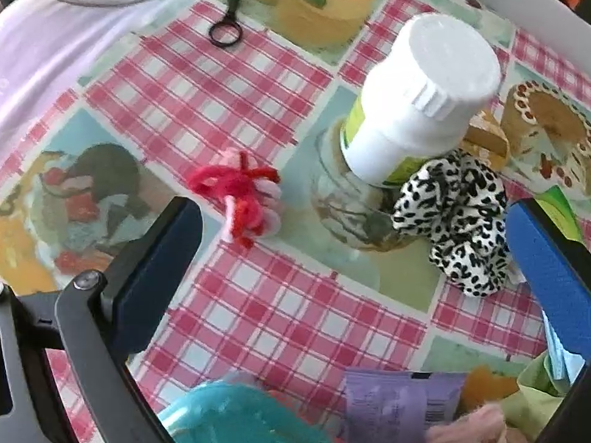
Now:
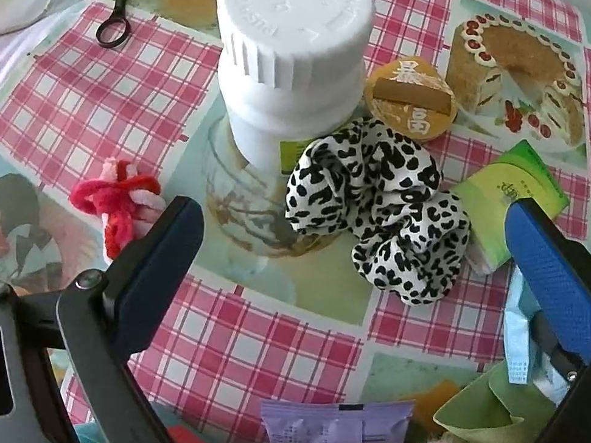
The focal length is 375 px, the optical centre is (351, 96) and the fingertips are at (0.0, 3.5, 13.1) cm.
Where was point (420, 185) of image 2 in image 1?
[495, 203]
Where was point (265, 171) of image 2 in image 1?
[364, 179]
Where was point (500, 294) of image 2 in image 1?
[526, 302]
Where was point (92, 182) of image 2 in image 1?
[219, 166]
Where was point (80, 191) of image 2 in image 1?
[203, 172]
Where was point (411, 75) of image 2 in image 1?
[480, 122]
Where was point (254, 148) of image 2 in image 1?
[372, 159]
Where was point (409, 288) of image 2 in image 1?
[475, 281]
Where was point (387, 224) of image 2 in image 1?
[463, 232]
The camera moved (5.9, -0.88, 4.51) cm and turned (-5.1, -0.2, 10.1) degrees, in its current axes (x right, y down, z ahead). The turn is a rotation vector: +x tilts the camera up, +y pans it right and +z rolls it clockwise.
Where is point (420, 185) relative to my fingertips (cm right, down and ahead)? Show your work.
In image 1: (495, 203)
Lens distortion: too large to triangulate
Estimated depth ≈ 14.6 cm
Right of the camera ≈ 2.8 cm
Down from the camera ≈ 3.6 cm
Offset = (right, down, depth) - fingertips = (2.8, 3.6, 14.6) - (0.0, 3.5, 13.1) = (2.8, 0.1, 1.5) cm
Between the fingers? maybe
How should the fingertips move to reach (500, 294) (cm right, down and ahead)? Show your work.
In image 1: (526, 302)
Lens distortion: too large to triangulate
Estimated depth ≈ 16.6 cm
Right of the camera ≈ 7.9 cm
Down from the camera ≈ 10.5 cm
Offset = (right, down, depth) - fingertips = (7.9, 10.5, 16.6) - (0.0, 3.5, 13.1) = (7.9, 7.0, 3.5) cm
Between the fingers? no
